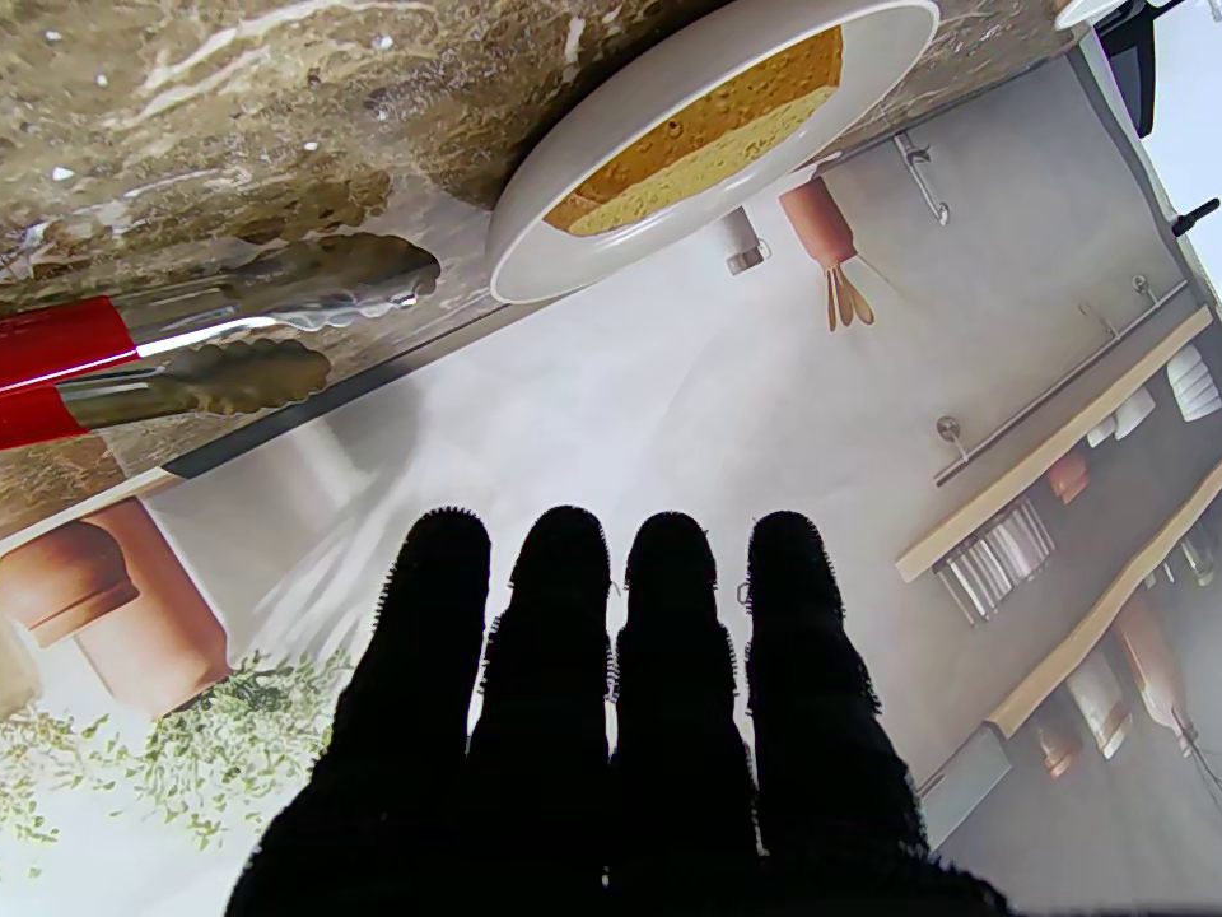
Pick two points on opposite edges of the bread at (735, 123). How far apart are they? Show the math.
Physical span ≈ 15.3 cm
Edge pixels: (566, 231), (842, 57)
Span in the image = √((842 − 566)² + (231 − 57)²) = 326 px
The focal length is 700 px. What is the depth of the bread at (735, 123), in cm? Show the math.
Depth = focal length × physical span / span in the image = 700 × 15.3 / 326 = 32.9 cm
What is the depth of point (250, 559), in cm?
57.4
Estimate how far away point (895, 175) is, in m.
0.885
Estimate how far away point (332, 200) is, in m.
0.257
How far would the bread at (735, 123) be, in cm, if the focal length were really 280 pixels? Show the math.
Depth = focal length × physical span / span in the image = 280 × 15.3 / 326 = 13.1 cm
